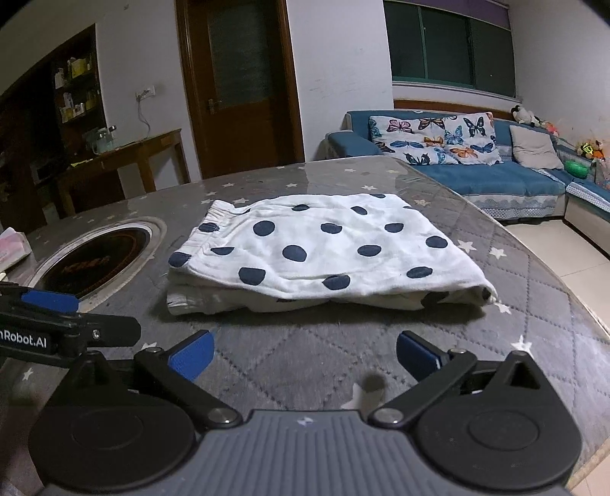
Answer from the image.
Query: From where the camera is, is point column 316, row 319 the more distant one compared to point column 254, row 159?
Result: No.
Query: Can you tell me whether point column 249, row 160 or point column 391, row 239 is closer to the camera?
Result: Point column 391, row 239.
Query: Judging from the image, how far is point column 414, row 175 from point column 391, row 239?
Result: Approx. 304 mm.
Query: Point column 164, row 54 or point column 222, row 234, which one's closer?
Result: Point column 222, row 234.
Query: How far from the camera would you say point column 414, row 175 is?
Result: Approx. 477 mm.
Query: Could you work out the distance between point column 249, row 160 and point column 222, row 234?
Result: Approx. 2288 mm.
